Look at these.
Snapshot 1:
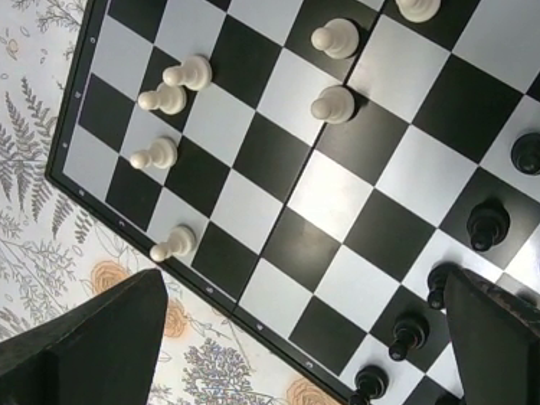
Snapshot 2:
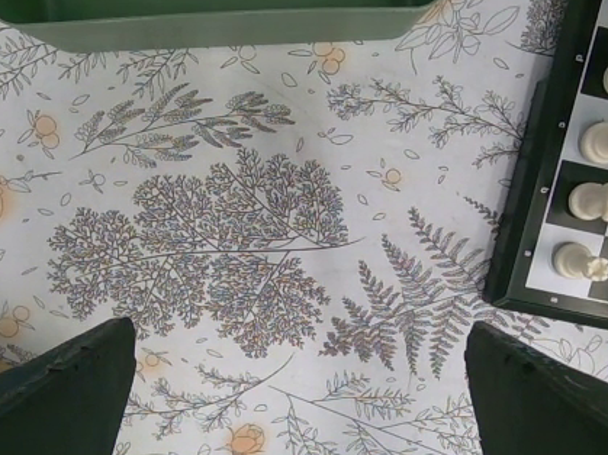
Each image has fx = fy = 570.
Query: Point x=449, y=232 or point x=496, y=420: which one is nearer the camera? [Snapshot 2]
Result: Point x=496, y=420
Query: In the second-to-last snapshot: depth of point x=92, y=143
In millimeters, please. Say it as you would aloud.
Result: Three hundred fifteen millimetres
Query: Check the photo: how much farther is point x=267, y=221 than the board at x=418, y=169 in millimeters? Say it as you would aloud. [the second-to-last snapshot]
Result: Forty-three millimetres
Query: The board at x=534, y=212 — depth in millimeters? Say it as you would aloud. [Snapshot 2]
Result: Two hundred seventy-seven millimetres
